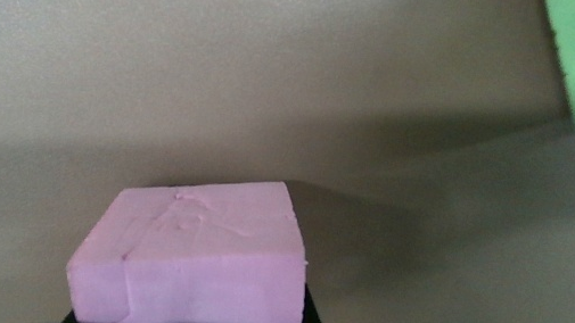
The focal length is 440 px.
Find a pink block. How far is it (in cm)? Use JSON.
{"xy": [187, 276], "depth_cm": 11.2}
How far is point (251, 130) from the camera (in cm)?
17.1
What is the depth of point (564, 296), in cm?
18.8
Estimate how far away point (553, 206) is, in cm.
18.0
